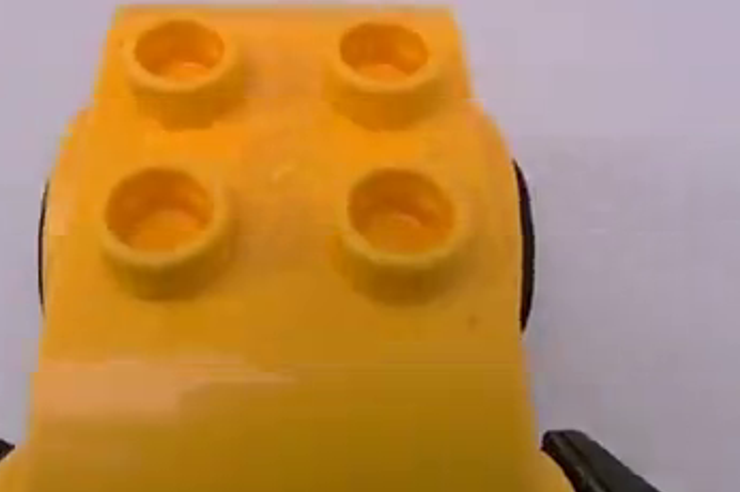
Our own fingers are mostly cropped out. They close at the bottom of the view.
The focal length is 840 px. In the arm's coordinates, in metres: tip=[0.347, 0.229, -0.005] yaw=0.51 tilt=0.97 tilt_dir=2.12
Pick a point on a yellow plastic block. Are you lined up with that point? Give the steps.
Yellow plastic block: at (281, 471)
Going straight down, the gripper lands at: (286, 484)
Error right in the picture: about 0.002 m
Error up in the picture: about -0.005 m
Picture right, in the arm's axes = (cos(yaw), sin(yaw)) = (cos(0.51), sin(0.51)) = (0.873, 0.488)
Picture up, in the arm's axes = (-sin(yaw), cos(yaw)) = (-0.488, 0.873)
Move = error right * picture right + error up * picture up = 0.002 * (0.873, 0.488) + (-0.005) * (-0.488, 0.873) = (0.004, -0.003) m
Target = tip + move = (0.347, 0.229) + (0.004, -0.003) = (0.351, 0.226) m
Distance to move = sqrt(0.004^2 + (-0.003)^2) = 0.005 m
Lined up (within 0.02 m)? 0.005 < 0.02, so yes
